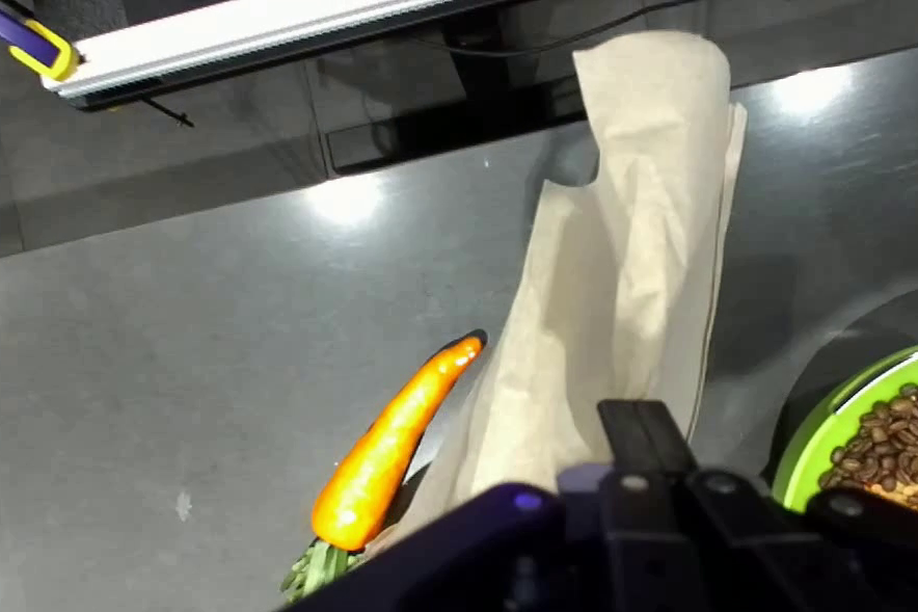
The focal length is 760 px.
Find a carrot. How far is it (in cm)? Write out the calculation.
Location: (354, 500)
Opposite edges: (331, 544), (443, 347)
Apparent span = sqrt((443 - 331)**2 + (544 - 347)**2) = 227 px
Actual span ~ 12.4 cm
Distance = focal length * actual span / apparent span = 760 * 12.4 / 227 = 41.5 cm
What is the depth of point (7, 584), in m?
0.482
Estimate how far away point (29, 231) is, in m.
1.415
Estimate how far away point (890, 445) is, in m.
0.402
